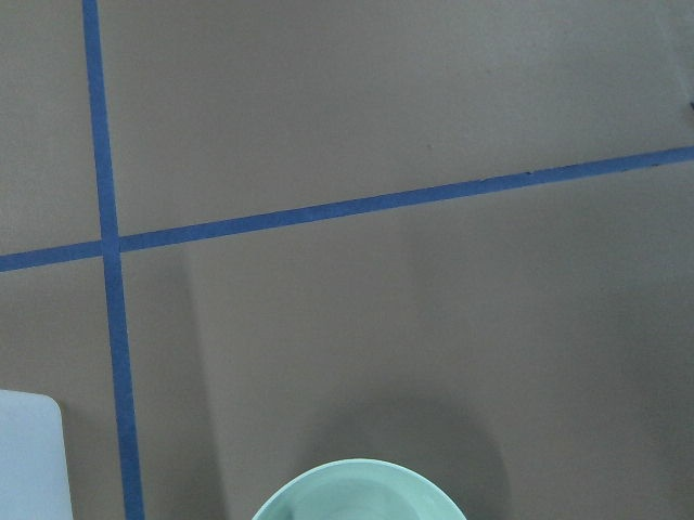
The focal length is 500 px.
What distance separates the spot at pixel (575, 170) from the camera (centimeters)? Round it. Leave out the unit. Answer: 33
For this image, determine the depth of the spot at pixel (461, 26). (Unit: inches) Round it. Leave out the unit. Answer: 14
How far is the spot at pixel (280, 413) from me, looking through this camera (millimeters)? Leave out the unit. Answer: 282
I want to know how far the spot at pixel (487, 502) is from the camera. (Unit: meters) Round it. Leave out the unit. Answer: 0.28
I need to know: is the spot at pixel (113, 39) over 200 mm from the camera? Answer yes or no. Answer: Yes.
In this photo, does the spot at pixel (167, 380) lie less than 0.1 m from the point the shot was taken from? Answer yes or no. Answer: No.
